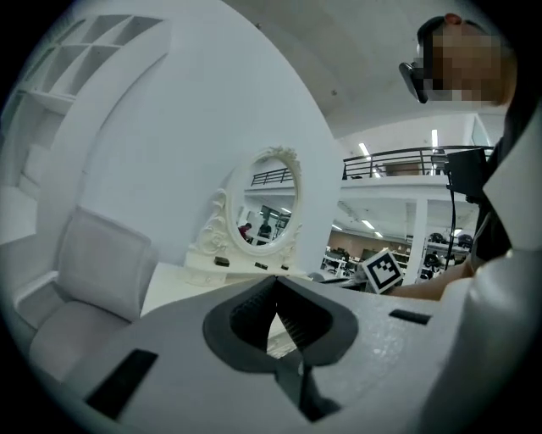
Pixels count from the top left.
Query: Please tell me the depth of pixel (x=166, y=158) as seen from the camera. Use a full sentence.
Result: Measured from the camera, pixel (x=166, y=158) is 46.6 centimetres away.
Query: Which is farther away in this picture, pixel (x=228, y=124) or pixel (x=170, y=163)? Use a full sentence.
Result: Of pixel (x=228, y=124) and pixel (x=170, y=163), the one sitting further away is pixel (x=228, y=124).
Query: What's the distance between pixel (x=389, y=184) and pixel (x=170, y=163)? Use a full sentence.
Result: The distance separating pixel (x=389, y=184) and pixel (x=170, y=163) is roughly 358.0 centimetres.
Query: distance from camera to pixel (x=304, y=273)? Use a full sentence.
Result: From the viewpoint of this photo, pixel (x=304, y=273) is 83.1 centimetres away.
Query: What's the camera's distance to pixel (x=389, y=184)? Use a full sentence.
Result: The distance between the lens and pixel (x=389, y=184) is 224.1 centimetres.
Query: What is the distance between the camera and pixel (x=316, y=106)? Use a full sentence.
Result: Relative to the camera, pixel (x=316, y=106) sits at a depth of 101.2 centimetres.
